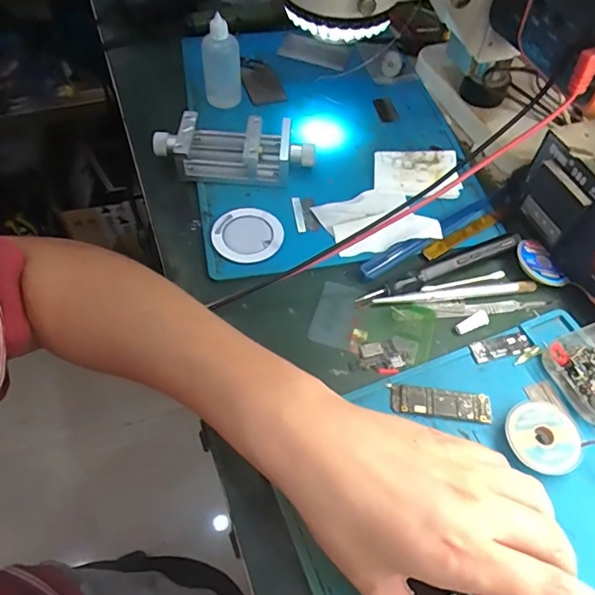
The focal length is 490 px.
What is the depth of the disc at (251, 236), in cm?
40.2
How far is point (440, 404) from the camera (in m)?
0.32
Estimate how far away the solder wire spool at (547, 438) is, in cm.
30.7
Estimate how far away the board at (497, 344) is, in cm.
34.9
